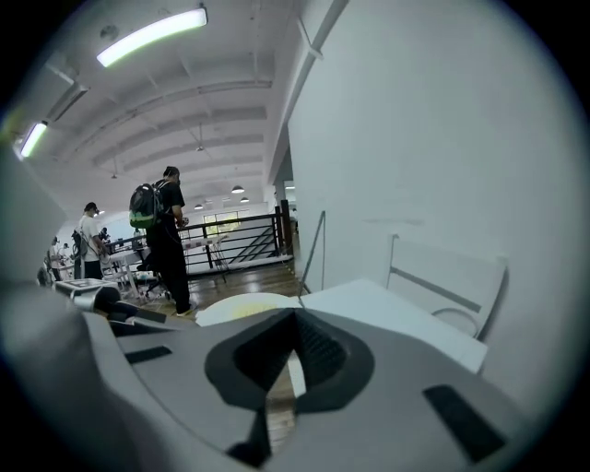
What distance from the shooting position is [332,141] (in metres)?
0.690

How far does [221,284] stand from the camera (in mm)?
1985

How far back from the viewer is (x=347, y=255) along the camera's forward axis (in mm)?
741

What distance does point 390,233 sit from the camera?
1.467 feet

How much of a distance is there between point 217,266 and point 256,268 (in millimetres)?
774

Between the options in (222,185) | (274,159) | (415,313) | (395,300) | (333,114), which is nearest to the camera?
(415,313)

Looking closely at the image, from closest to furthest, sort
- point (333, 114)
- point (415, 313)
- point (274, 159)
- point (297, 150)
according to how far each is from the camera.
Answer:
point (415, 313) < point (333, 114) < point (297, 150) < point (274, 159)

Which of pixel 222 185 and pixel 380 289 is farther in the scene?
pixel 222 185

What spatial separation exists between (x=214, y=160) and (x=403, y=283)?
20.110 ft

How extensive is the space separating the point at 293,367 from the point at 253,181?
20.143ft

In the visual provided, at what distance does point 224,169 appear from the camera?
4.988m

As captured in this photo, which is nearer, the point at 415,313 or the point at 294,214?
the point at 415,313

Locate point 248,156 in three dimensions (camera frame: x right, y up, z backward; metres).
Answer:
(-1.784, 3.052, -4.607)

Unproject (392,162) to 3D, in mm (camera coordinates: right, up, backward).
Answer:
(323, 255, -383)

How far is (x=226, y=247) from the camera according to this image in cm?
267.3

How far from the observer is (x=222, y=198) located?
5.467 m

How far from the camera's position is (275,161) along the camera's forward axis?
2692mm

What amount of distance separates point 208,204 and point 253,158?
2.797m

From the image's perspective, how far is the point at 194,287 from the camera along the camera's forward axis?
1914mm

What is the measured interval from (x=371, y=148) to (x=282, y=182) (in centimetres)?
456.2

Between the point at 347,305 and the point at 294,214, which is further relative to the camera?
the point at 294,214

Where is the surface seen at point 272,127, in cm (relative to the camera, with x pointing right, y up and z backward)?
(-44.7, 206.3, -218.4)

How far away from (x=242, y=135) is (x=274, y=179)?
1.658 meters
